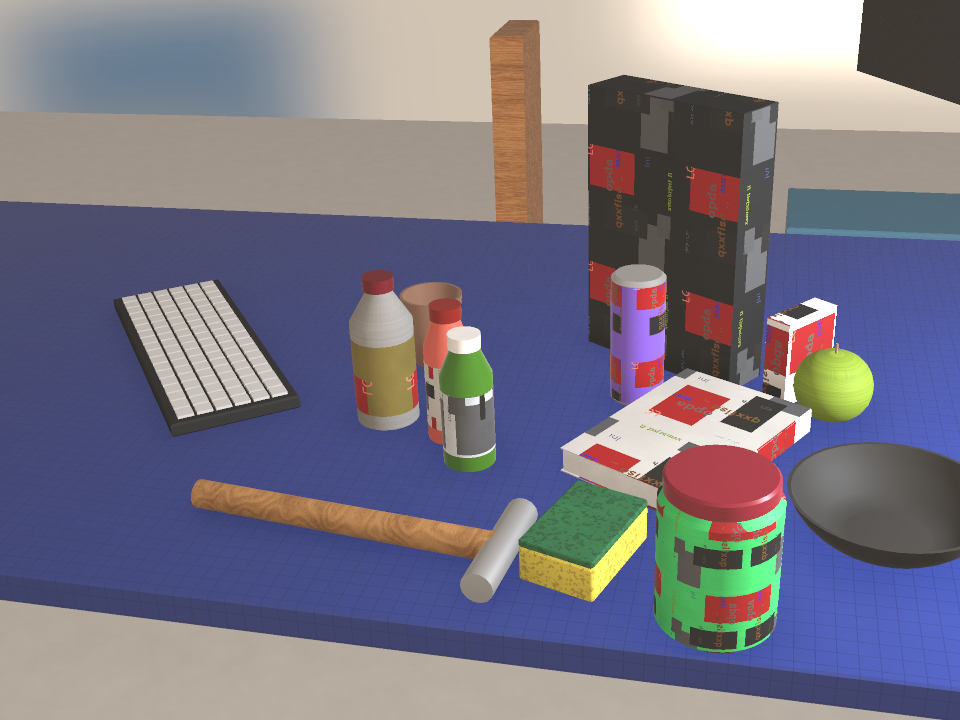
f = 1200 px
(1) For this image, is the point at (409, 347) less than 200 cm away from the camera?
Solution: Yes
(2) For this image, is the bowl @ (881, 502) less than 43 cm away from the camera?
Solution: No
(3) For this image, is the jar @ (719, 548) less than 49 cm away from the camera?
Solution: No
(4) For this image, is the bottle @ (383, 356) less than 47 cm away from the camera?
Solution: No
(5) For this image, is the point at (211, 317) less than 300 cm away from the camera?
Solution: Yes
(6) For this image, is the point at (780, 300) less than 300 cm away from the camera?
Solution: Yes
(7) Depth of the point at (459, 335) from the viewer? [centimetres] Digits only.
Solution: 105.0
